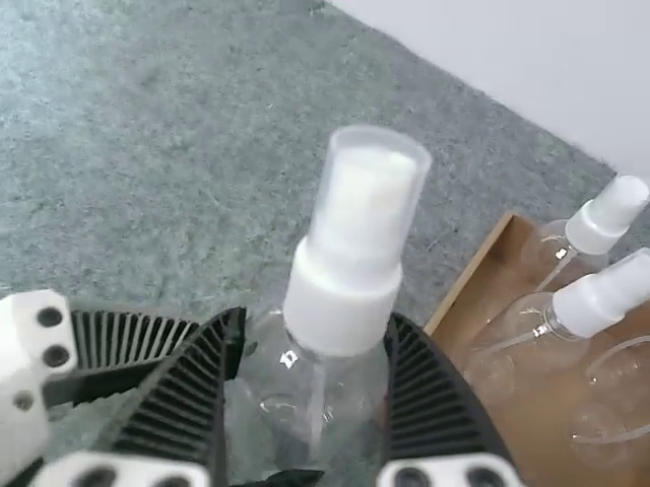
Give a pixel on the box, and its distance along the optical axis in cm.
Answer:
[488,275], 34.0 cm

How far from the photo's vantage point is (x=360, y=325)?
0.353 ft

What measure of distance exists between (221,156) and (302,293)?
11.06 inches

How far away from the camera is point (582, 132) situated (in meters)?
0.433

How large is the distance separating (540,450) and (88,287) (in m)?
0.306

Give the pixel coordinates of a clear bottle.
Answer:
(266,401)

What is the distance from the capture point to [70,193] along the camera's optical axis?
34.0cm

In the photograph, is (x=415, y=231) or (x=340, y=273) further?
(x=415, y=231)

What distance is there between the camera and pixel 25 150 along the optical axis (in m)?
0.357

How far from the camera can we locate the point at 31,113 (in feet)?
1.235

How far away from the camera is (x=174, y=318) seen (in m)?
0.167

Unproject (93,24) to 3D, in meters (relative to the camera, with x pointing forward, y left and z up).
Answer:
(0.435, 0.228, 0.209)

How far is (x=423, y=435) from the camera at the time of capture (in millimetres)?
88

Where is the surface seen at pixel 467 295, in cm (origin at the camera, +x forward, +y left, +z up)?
(33.0, -9.6, -3.7)

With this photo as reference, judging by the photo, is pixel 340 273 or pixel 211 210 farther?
pixel 211 210

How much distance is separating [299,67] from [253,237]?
0.608ft

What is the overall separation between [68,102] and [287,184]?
20.1 centimetres

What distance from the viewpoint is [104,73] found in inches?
15.88
